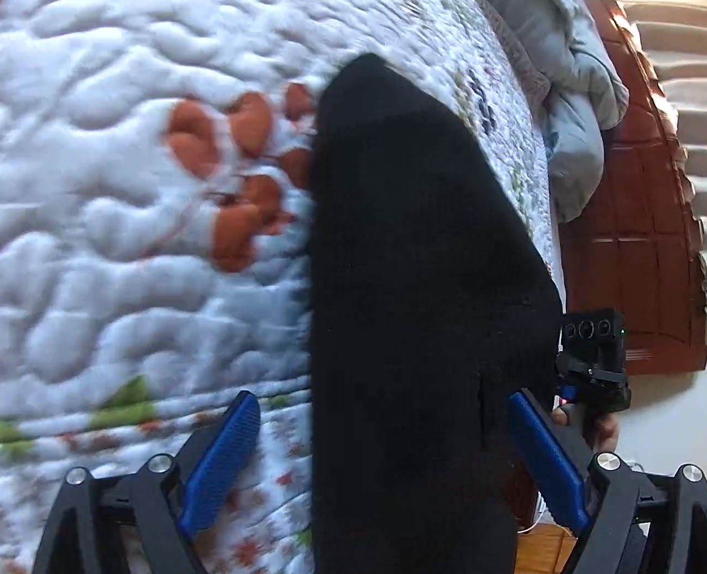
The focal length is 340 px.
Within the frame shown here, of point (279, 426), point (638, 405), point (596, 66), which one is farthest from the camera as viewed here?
point (638, 405)

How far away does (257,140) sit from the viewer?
0.354ft

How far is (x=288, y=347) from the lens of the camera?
12.2 centimetres

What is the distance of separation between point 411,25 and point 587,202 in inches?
35.11

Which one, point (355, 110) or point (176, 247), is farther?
point (355, 110)

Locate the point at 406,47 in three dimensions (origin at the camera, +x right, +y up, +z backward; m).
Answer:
(0.034, 0.175, -0.197)

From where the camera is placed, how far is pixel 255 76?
10.5 cm

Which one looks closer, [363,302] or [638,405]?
[363,302]

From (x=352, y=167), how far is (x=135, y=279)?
3.54 inches

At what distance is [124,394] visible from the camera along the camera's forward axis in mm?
73

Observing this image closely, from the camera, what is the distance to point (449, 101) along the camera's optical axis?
24.6 centimetres

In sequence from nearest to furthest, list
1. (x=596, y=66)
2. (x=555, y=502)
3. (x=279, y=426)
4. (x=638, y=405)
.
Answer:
(x=555, y=502) → (x=279, y=426) → (x=596, y=66) → (x=638, y=405)

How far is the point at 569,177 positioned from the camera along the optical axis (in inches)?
27.32

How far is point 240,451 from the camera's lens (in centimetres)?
9.4

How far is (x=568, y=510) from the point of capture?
0.194ft

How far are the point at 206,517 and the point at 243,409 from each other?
0.126ft

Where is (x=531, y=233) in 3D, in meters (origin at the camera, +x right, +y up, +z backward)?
(0.276, 0.086, -0.468)

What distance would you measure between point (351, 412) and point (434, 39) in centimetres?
31.5

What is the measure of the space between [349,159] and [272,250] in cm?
4.8

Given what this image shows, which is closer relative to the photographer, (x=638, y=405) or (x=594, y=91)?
(x=594, y=91)

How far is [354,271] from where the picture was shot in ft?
0.427

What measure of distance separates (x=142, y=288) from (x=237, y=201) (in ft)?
0.136

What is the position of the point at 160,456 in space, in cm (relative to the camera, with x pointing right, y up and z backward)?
(-5.5, -4.5, -7.3)
